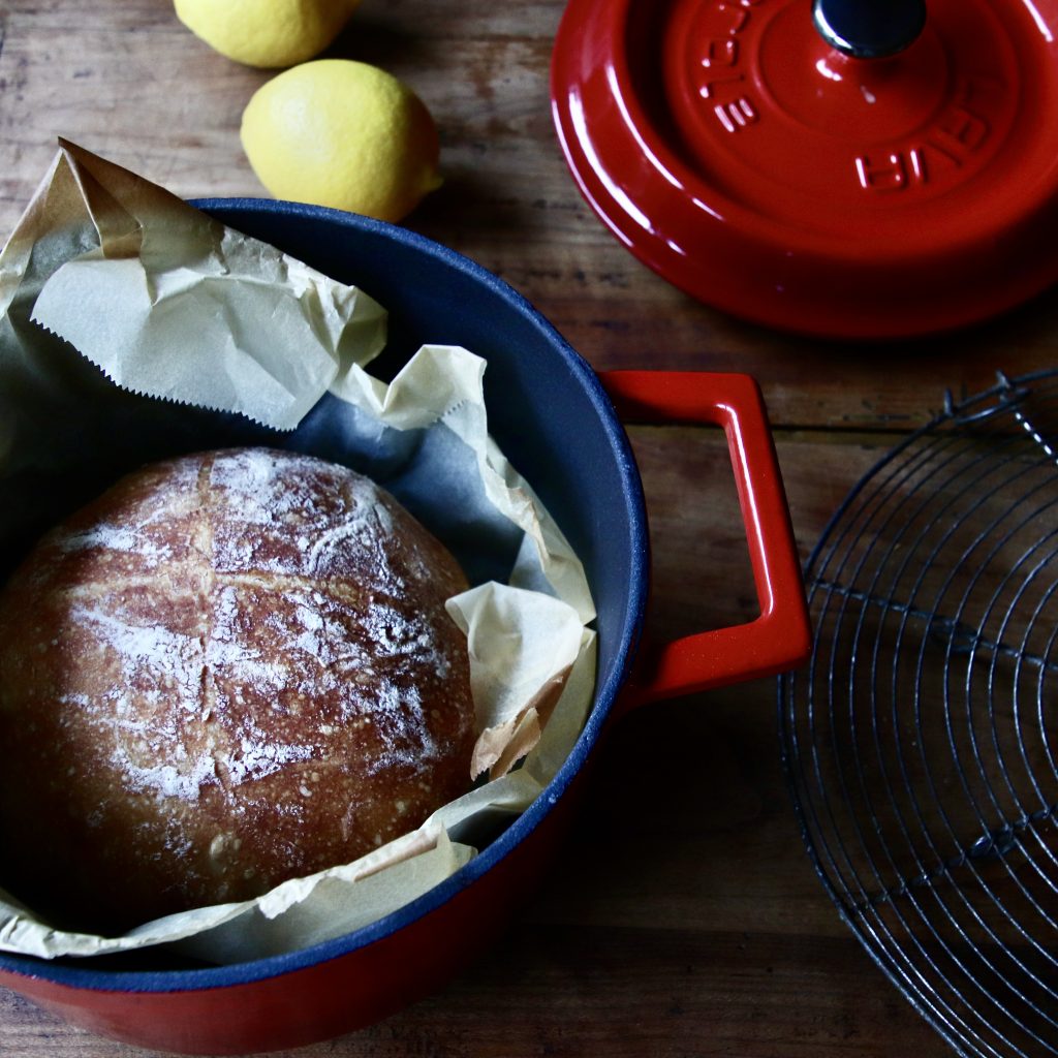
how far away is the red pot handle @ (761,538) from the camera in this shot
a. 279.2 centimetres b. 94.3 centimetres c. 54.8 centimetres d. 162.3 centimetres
c. 54.8 centimetres
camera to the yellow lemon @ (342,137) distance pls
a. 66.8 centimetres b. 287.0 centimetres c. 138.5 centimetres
a. 66.8 centimetres
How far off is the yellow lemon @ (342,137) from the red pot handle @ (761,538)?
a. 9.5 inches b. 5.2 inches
a. 9.5 inches
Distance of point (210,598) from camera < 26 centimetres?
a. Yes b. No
b. No
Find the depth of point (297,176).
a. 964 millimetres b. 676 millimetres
b. 676 millimetres
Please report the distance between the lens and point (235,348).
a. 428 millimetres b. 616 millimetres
b. 616 millimetres
